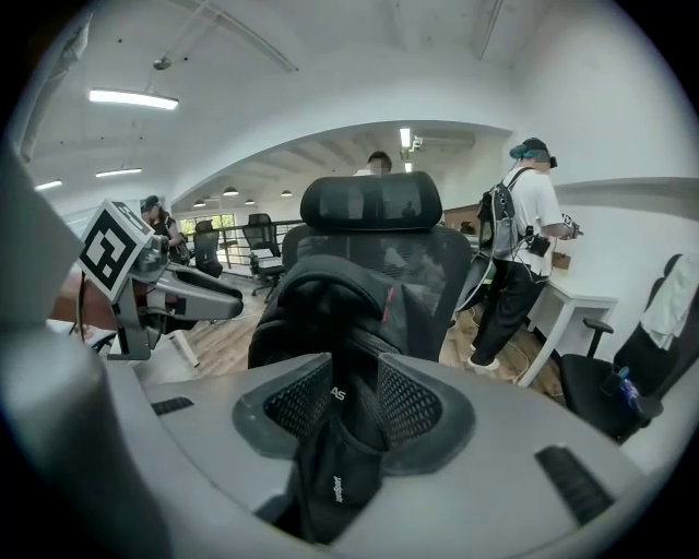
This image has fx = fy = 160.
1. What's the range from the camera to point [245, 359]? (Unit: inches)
46.6 inches.
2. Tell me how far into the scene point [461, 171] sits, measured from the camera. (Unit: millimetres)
3443 millimetres.
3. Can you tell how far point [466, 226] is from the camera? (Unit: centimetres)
345.0 centimetres.
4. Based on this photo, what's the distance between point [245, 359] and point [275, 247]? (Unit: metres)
1.655 metres.
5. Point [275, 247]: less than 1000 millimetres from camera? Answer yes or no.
No.
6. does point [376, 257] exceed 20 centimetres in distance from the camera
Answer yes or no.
Yes.
